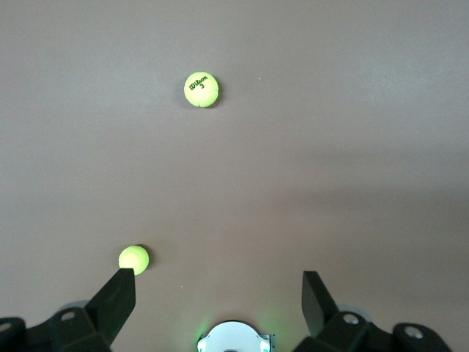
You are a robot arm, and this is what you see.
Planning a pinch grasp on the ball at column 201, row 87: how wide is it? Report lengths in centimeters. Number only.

6.7

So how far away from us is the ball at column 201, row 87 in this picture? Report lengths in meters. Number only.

0.550

